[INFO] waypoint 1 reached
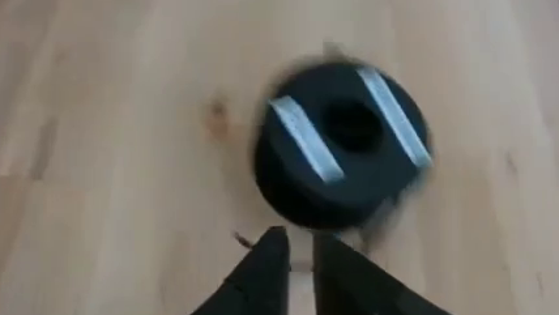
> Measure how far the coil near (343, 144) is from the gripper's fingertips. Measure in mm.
64 millimetres.
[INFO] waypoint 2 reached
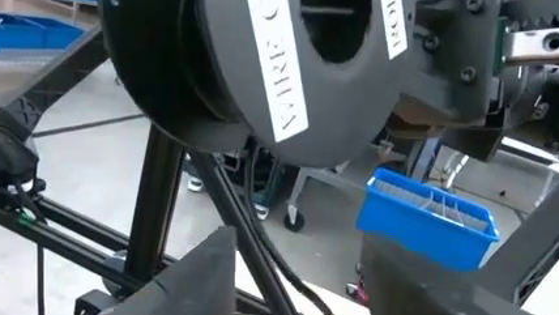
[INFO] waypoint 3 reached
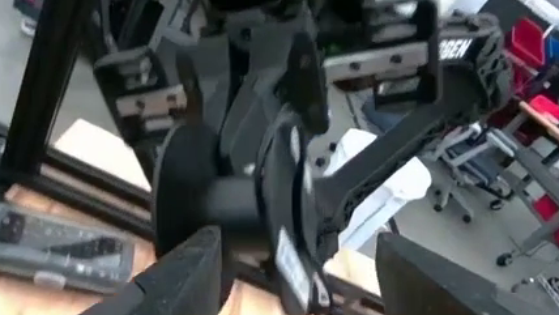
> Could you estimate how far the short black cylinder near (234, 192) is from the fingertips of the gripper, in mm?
48 millimetres.
